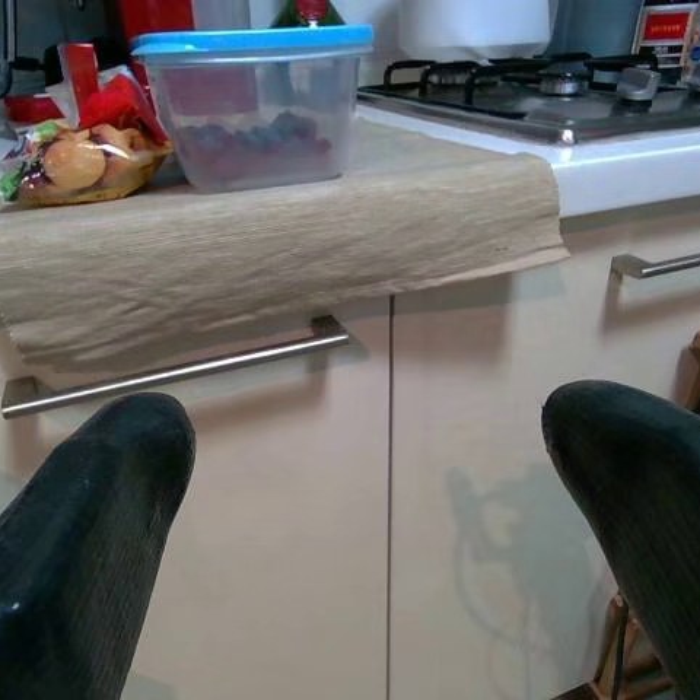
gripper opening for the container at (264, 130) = 11 cm.
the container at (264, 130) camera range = 34 cm.
